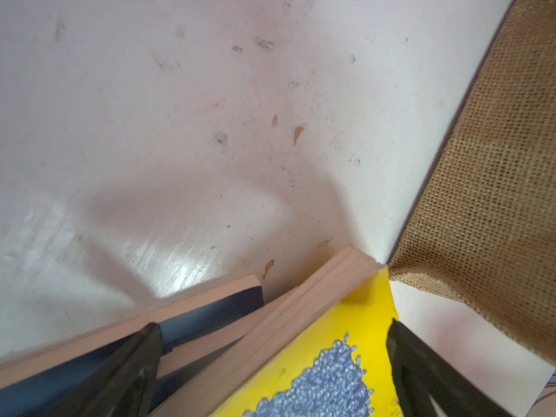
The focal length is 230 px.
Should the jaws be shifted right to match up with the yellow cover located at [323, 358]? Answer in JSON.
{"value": true}
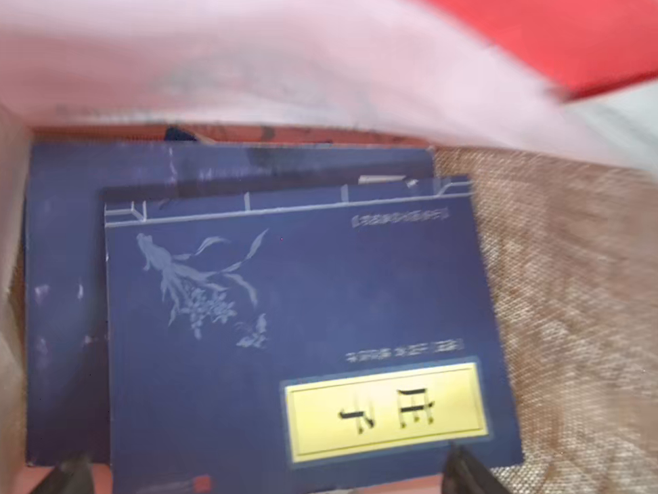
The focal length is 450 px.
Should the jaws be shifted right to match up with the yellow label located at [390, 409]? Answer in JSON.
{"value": true}
